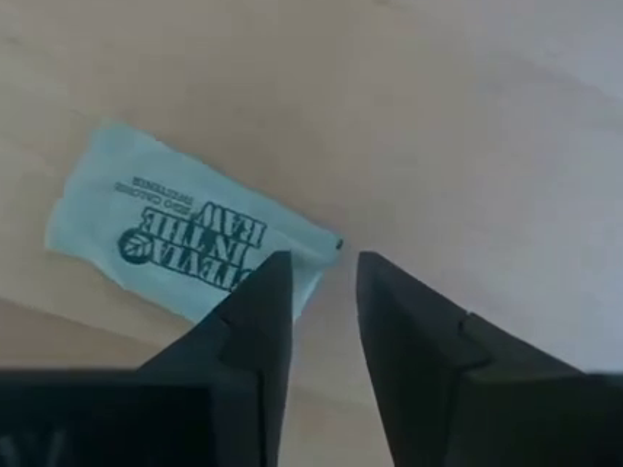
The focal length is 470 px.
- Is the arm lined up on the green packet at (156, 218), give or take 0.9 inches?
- Nope.
